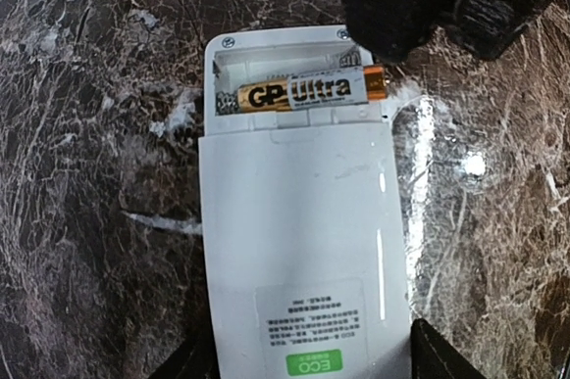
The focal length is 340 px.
Measured end to end, the printed label located at (330, 87) is approximately 0.022 meters.
Taking depth into account, the gold battery located at (267, 96) and the printed label located at (330, 87) are 0.018 meters apart.
The gold battery located at (267, 96) sits 0.095 meters from the camera.
